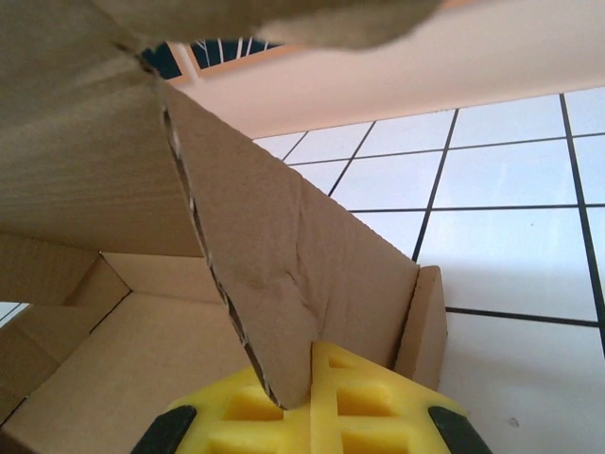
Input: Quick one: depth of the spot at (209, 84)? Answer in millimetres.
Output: about 600 millimetres
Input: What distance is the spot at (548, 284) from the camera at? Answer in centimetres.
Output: about 20.7 centimetres
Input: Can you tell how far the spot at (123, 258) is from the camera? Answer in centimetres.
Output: about 28.3 centimetres
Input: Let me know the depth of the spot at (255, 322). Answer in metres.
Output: about 0.064 metres
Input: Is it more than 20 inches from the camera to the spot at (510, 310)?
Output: no
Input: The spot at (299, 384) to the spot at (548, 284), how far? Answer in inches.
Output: about 7.7 inches
